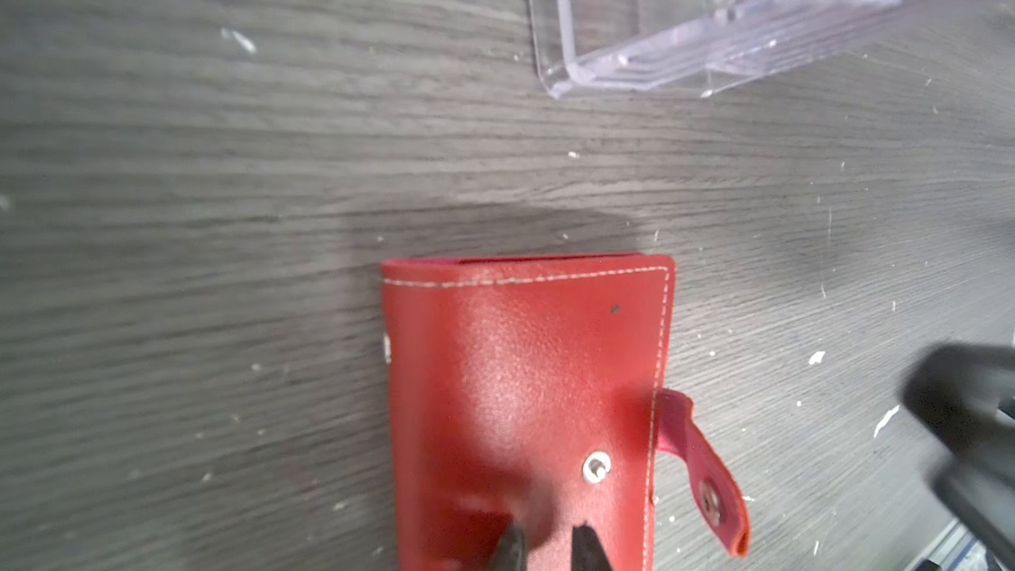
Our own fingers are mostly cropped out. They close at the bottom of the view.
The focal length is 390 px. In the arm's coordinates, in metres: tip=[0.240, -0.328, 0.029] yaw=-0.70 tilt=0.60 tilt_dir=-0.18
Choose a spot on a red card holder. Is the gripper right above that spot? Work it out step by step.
Red card holder: at (529, 344)
Going straight down, the gripper lands at: (533, 550)
Error right in the picture ~ -0.001 m
Error up in the picture ~ 0.050 m
Picture right, in the arm's axes = (cos(yaw), sin(yaw)) = (cos(-0.70), sin(-0.70)) = (0.765, -0.644)
Picture up, in the arm's axes = (-sin(yaw), cos(yaw)) = (0.644, 0.765)
Move = error right * picture right + error up * picture up = -0.001 * (0.765, -0.644) + 0.050 * (0.644, 0.765) = (0.031, 0.039) m
Goal = tip + move = (0.240, -0.328) + (0.031, 0.039) = (0.271, -0.289) m
Distance to move = sqrt(0.031**2 + 0.039**2) = 0.050 m
Lined up (within 0.02 m)? 0.050 >= 0.02, so no
